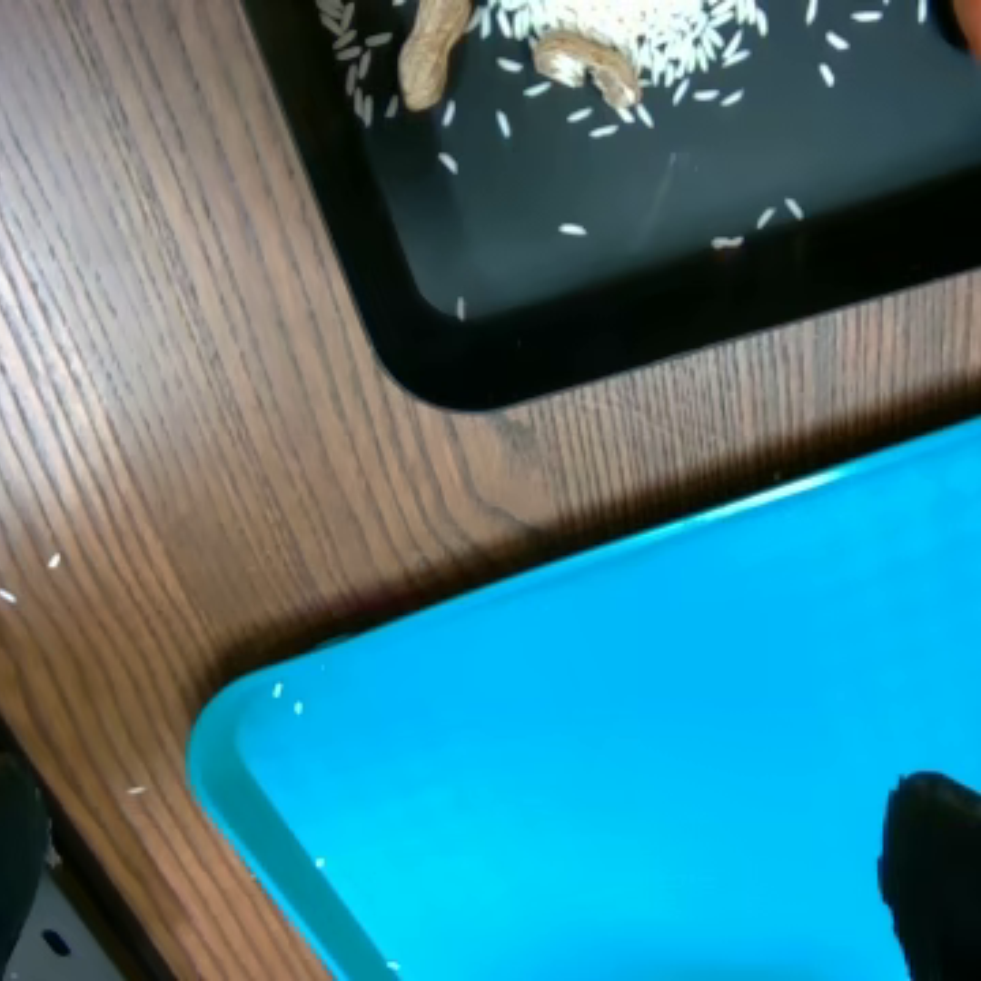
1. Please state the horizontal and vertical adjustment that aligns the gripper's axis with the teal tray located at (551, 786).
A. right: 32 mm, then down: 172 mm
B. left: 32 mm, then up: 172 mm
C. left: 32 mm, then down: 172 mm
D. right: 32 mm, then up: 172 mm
A.
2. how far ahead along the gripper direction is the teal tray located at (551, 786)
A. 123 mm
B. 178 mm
B.
